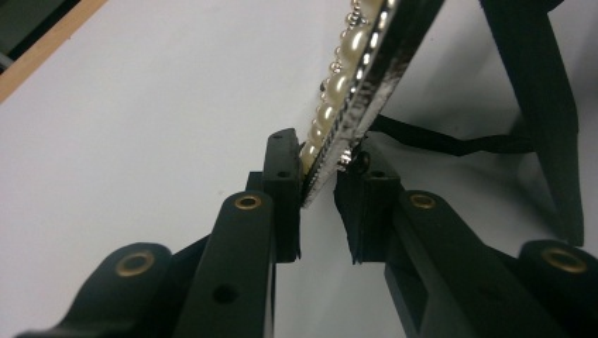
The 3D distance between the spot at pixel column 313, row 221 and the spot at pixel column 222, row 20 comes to 199 mm.
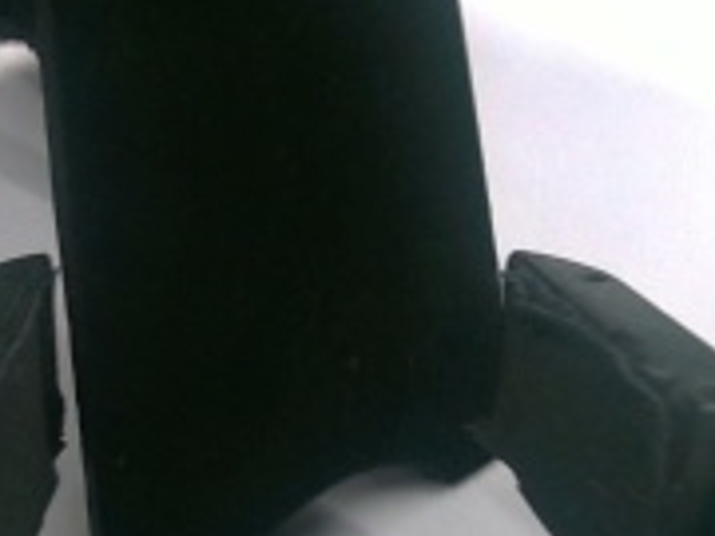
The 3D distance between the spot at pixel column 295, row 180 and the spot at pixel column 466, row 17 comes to 114 mm.
